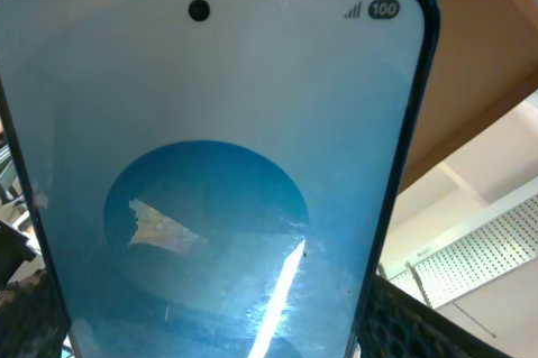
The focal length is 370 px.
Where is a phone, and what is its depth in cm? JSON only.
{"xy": [208, 93], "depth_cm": 6.8}
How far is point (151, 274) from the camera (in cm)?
8.7
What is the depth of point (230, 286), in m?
0.088
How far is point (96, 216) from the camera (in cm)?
8.0
